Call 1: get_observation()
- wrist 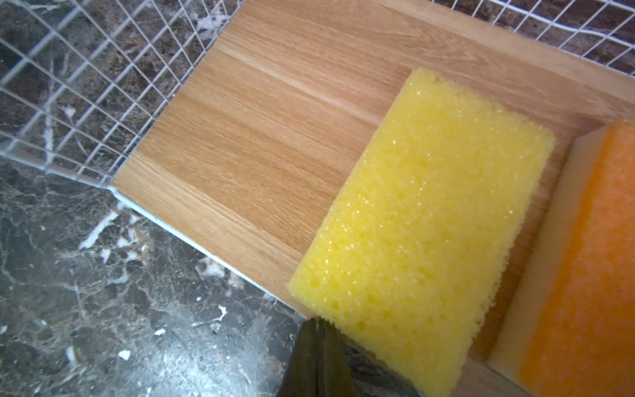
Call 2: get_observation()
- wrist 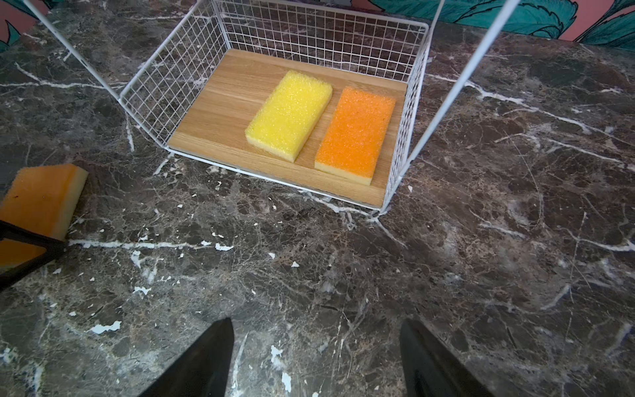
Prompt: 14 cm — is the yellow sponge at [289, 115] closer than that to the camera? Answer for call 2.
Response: no

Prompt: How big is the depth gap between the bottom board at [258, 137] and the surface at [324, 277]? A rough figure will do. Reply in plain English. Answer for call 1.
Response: The depth offset of the bottom board at [258, 137] relative to the surface at [324, 277] is 3 cm.

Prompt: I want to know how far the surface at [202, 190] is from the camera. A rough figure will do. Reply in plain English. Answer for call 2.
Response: The picture puts the surface at [202, 190] at a depth of 29 cm.

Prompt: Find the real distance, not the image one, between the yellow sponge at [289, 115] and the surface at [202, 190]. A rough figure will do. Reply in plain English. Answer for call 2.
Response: A string stretched from the yellow sponge at [289, 115] to the surface at [202, 190] would measure 14 cm.

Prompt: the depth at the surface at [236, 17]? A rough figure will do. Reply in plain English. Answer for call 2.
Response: The surface at [236, 17] appears at a camera distance of 42 cm.

